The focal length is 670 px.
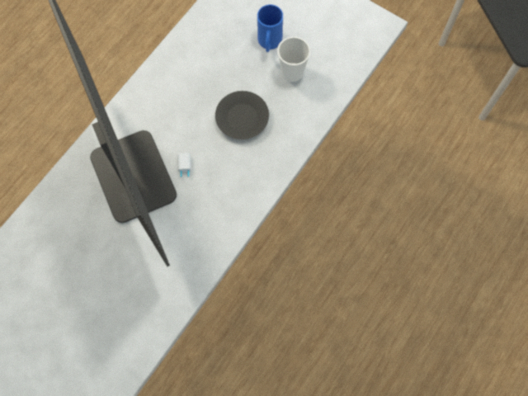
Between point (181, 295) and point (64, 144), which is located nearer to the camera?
point (181, 295)

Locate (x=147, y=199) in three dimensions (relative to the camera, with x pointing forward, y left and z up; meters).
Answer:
(1.687, 0.295, -0.003)

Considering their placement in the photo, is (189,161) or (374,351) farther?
(374,351)

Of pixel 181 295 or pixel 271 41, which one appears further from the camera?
pixel 271 41

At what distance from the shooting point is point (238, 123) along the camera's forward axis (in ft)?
5.783

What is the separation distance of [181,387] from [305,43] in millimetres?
1353

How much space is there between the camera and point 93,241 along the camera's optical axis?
1661 millimetres

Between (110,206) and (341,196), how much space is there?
47.45 inches

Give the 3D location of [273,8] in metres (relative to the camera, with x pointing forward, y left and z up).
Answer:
(1.773, -0.025, 0.502)

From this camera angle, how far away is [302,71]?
5.781 feet

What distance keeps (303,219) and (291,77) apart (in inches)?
37.44

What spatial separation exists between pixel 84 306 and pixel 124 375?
0.639ft

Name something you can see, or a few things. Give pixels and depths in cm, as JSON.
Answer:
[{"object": "plug", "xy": [184, 163], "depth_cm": 170.6}, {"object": "plate", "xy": [242, 115], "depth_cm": 177.1}]

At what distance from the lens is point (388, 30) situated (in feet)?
6.098

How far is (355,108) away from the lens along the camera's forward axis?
279.4cm

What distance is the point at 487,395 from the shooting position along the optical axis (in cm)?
240.5

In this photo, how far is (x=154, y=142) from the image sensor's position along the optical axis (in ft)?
5.710

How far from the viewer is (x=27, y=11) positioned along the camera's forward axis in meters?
2.966
